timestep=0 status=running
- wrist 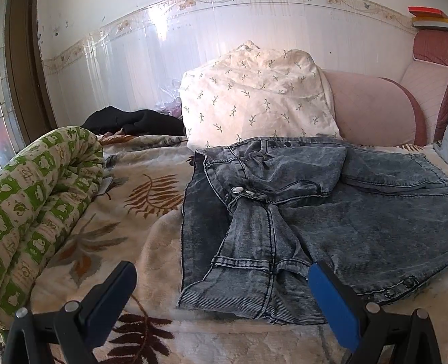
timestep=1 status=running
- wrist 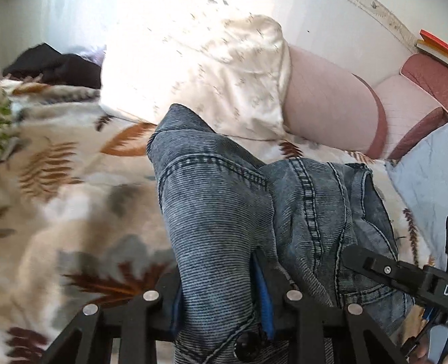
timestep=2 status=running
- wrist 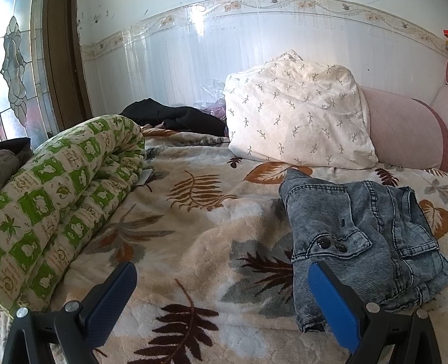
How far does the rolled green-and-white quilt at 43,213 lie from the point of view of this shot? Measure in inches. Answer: About 6.9 in
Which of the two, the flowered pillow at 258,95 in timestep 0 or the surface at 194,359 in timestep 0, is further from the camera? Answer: The flowered pillow at 258,95 in timestep 0
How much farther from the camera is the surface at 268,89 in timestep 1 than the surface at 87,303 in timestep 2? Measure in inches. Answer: 13.0 in
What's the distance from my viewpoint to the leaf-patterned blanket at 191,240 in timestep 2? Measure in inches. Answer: About 10.9 in
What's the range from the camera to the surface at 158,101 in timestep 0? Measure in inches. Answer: About 32.7 in
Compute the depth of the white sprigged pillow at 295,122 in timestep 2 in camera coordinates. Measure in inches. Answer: About 17.4 in
